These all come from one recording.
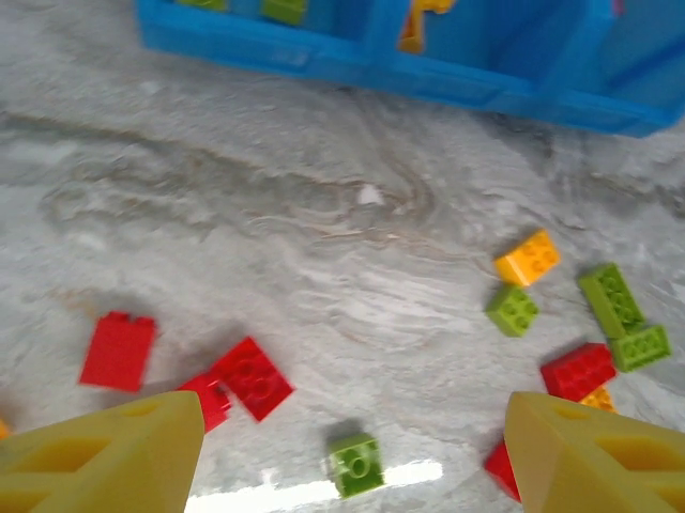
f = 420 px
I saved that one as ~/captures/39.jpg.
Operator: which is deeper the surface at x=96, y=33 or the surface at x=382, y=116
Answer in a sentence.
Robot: The more distant is the surface at x=382, y=116.
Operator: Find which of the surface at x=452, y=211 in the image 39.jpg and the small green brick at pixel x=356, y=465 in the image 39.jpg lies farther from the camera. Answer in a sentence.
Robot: That's the surface at x=452, y=211 in the image 39.jpg.
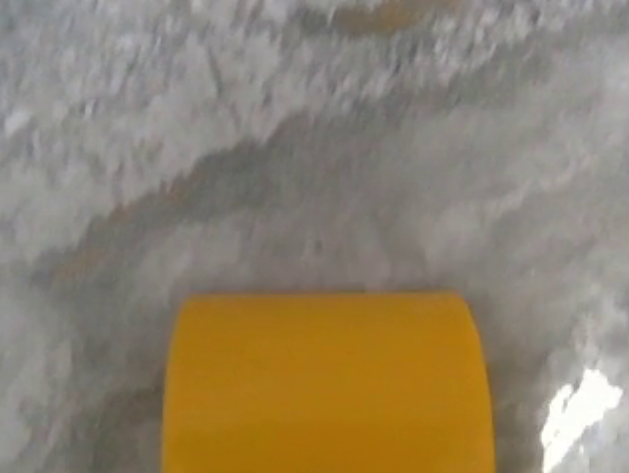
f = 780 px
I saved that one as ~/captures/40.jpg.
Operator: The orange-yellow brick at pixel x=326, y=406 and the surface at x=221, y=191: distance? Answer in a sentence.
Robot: I get 2.9 centimetres.
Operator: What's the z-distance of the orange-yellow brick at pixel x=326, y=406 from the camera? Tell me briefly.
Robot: About 7.1 centimetres.
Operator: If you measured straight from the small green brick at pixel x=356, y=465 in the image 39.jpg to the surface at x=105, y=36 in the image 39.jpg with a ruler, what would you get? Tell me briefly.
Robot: Close to 34.6 centimetres.
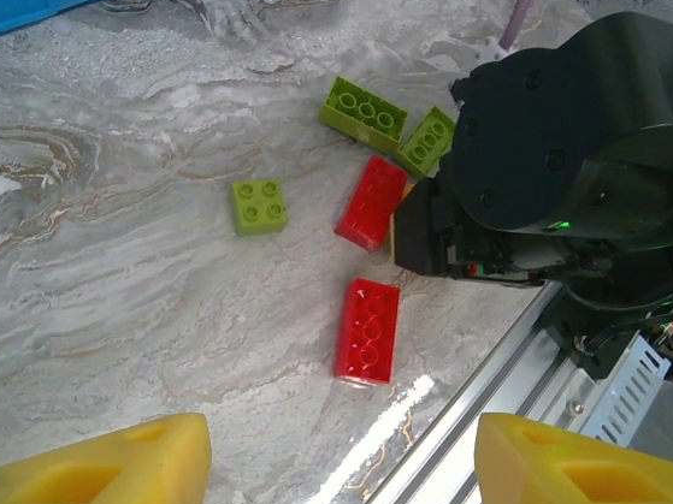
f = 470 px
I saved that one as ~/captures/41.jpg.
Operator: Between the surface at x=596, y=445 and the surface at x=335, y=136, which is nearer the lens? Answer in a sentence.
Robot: The surface at x=596, y=445 sits closer.
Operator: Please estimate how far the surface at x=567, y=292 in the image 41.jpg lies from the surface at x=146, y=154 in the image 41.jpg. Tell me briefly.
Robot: About 33.7 centimetres.
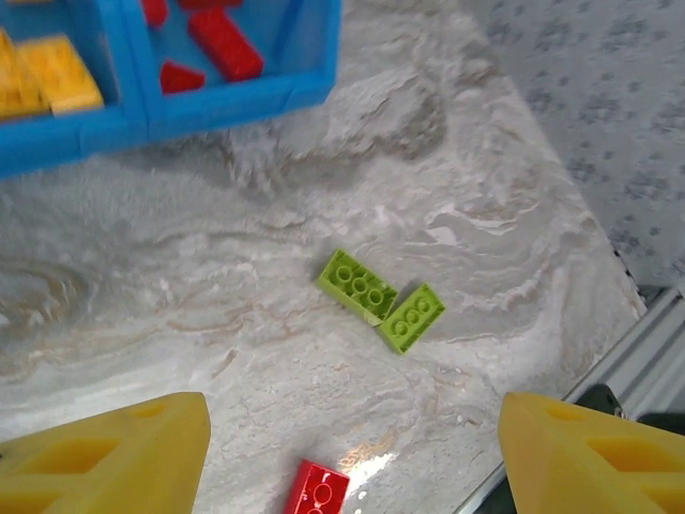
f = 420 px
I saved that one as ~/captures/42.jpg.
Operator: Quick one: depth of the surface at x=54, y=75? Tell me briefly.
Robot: Around 27.2 centimetres.
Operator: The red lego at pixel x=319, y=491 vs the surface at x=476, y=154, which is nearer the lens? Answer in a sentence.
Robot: That's the red lego at pixel x=319, y=491.
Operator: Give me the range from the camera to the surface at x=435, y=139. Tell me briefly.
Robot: Somewhere near 45.2 centimetres.
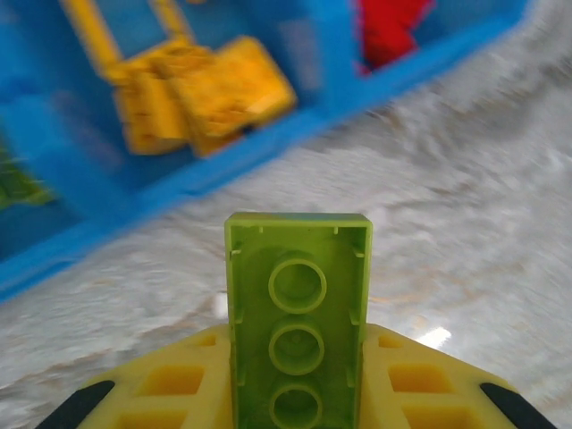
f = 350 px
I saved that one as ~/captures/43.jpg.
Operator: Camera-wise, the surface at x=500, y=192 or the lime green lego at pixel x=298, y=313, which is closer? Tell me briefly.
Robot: The lime green lego at pixel x=298, y=313, it seems.
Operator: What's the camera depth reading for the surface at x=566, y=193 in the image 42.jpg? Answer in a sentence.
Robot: I'd estimate 51.3 centimetres.
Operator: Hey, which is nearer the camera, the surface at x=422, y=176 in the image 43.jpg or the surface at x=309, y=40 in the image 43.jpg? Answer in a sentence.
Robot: The surface at x=309, y=40 in the image 43.jpg is the nearer one.
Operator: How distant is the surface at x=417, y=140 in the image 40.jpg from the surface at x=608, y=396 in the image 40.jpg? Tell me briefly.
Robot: About 3.9 centimetres apart.
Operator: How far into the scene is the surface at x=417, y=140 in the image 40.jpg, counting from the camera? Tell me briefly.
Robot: Roughly 8.8 centimetres from the viewpoint.
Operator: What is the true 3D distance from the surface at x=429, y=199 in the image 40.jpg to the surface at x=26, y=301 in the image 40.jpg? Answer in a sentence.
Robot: That's roughly 4.8 centimetres.
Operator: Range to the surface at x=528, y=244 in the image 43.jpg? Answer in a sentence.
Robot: It's 29.1 centimetres away.
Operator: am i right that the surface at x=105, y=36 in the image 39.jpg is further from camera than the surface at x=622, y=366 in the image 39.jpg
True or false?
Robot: False
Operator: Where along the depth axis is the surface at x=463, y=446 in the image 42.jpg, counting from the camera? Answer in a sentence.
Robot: The depth is 36.0 centimetres.
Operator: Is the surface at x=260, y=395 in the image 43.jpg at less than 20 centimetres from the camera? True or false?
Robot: True
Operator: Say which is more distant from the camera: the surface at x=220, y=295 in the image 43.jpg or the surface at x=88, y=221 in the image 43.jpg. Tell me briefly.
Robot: Looks like the surface at x=220, y=295 in the image 43.jpg.
